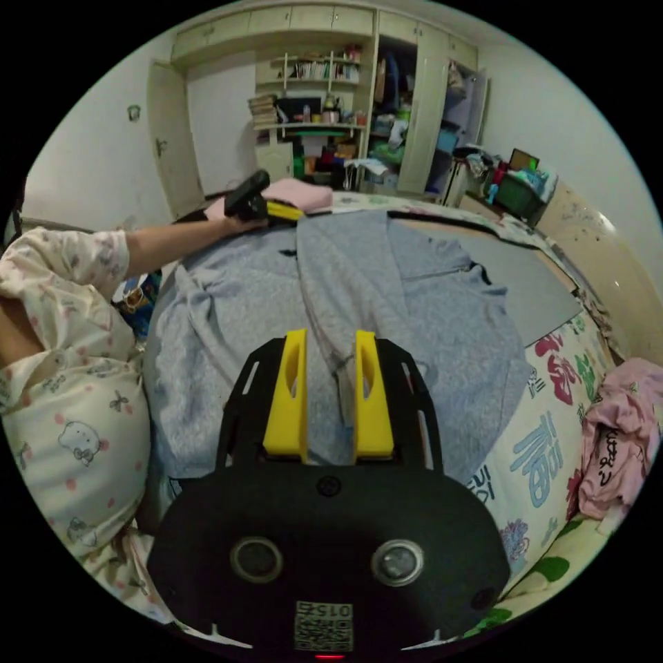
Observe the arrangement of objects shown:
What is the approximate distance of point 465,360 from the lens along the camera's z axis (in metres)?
0.361

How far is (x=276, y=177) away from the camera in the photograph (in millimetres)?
2570

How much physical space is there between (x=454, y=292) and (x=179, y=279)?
74.3 centimetres

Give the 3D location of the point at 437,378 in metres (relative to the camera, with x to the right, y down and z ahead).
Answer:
(0.213, 0.083, 0.340)

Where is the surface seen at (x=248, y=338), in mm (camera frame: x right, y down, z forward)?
(-160, 6, 377)

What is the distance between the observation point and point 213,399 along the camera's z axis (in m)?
0.302

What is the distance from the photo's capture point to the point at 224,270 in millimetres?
476

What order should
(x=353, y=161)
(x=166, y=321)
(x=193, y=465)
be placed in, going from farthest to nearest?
1. (x=353, y=161)
2. (x=166, y=321)
3. (x=193, y=465)

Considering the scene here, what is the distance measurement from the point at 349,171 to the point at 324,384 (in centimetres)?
336.6

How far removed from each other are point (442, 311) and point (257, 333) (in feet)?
1.439

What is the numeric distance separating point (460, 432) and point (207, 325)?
0.531 m

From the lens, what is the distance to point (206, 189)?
2.836 metres

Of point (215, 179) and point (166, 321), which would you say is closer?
point (166, 321)

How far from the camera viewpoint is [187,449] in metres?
0.238

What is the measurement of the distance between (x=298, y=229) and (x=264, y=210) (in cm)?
12.6

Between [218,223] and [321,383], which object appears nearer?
[321,383]

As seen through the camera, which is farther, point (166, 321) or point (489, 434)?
point (166, 321)

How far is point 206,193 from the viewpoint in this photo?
114.38 inches

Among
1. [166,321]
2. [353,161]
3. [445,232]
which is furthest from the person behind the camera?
[353,161]

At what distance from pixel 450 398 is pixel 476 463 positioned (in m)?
0.139

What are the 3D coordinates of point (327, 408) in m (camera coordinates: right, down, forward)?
(-0.002, 0.120, 0.308)

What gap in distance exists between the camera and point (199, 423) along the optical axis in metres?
0.271

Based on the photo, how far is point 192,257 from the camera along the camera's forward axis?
53.9cm
